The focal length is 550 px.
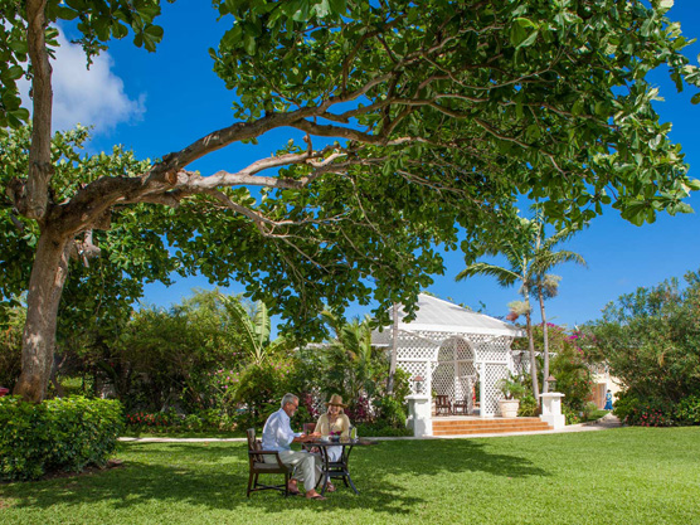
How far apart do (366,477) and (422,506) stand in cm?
246

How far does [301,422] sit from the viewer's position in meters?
18.0

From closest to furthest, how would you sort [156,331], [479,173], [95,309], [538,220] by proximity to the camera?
[479,173] < [95,309] < [156,331] < [538,220]

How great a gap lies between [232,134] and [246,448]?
9.27m

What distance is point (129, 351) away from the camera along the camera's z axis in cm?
1887

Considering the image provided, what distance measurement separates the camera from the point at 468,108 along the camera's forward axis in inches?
249

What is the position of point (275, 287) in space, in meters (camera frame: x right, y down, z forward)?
(-1.40, 0.47, 10.28)

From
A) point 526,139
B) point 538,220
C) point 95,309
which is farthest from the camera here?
point 538,220

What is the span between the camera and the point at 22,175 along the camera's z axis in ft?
35.5

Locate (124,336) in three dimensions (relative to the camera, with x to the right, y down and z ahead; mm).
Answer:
(-4842, 1591, 11779)

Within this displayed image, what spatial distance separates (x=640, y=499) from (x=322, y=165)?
248 inches

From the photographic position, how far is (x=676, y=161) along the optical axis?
14.8ft

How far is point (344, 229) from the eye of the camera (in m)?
9.48

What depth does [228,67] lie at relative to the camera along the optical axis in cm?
643

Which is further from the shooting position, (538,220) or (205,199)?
(538,220)

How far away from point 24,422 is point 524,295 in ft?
65.9

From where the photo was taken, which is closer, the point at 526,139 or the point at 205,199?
the point at 526,139

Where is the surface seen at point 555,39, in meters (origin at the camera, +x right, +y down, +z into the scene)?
(1.68, -1.82, 4.52)

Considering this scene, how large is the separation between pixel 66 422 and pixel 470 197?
7.39 metres

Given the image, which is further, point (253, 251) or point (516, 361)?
point (516, 361)

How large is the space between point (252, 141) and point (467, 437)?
1384 centimetres

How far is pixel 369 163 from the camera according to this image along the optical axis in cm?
787

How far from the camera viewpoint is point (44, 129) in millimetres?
6985
